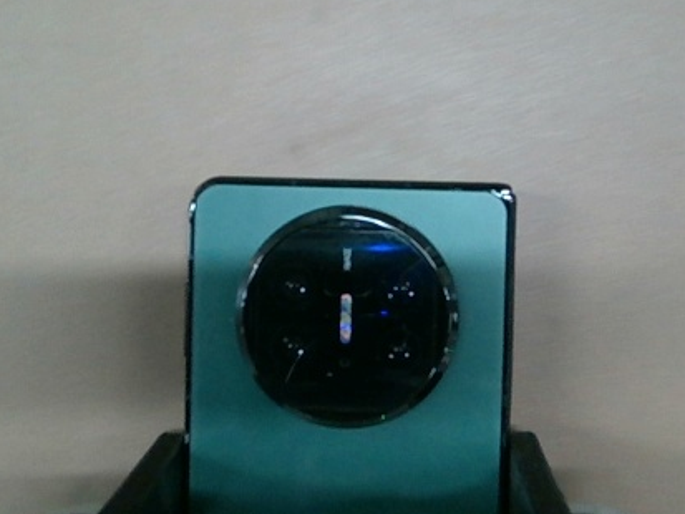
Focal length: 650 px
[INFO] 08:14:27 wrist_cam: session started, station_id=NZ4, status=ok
Q1. Let me know the depth of pixel x=569, y=125. Tell me briefly.
A1. The depth is 5.8 inches.

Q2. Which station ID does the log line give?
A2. NZ4

Q3. Is pixel x=372, y=282 or is pixel x=554, y=264 the farther one from the camera? Tell me briefly.
A3. Pixel x=554, y=264 lies farther out.

Q4. Does the green phone at x=349, y=475 lie beyond 2.3 inches of the camera?
A4. yes

Q5. In three-dimensional space, how far apart are pixel x=160, y=271 and the green phone at x=349, y=475? Tell me briefly.
A5. About 2.4 inches apart.

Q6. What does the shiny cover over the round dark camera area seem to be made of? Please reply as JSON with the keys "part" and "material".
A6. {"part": "camera cover", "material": "glass"}

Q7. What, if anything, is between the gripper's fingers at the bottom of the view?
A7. A green phone

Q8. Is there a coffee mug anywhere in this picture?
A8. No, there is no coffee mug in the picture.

